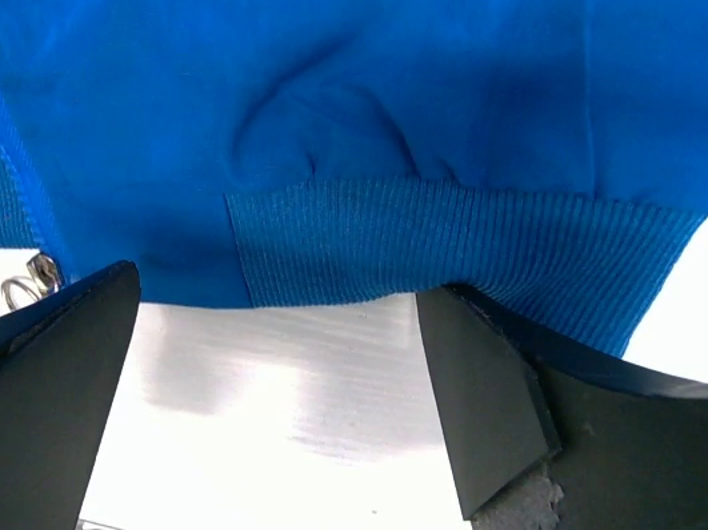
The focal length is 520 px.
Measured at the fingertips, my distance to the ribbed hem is 5.2 cm.
